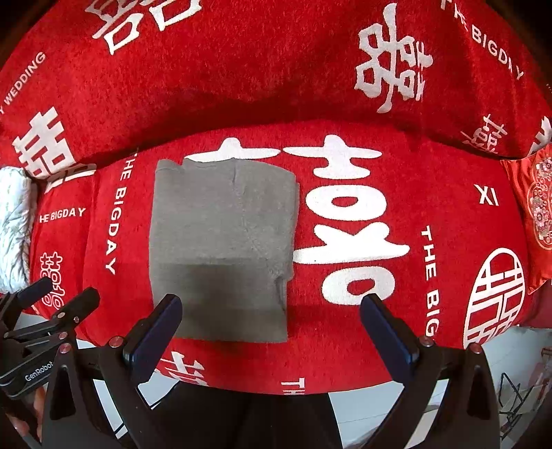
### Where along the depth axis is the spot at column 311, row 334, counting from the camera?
29.7 centimeters

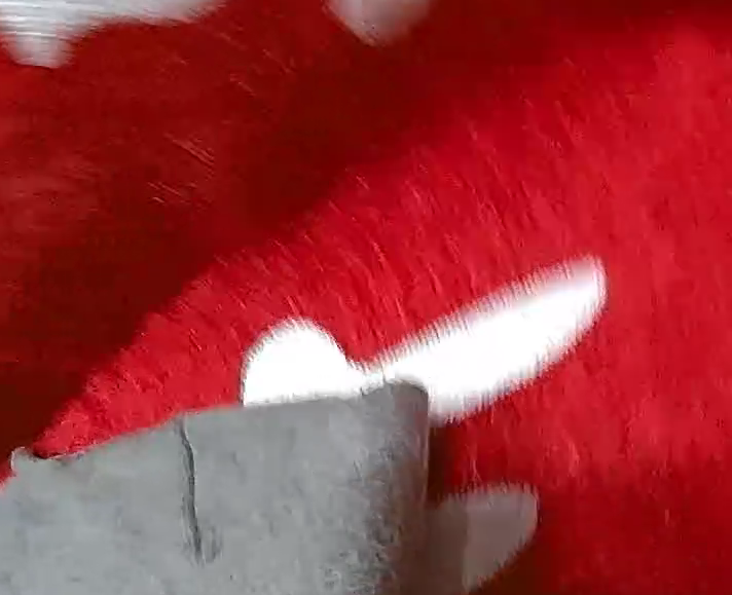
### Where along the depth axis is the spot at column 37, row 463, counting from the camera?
23.2 centimeters

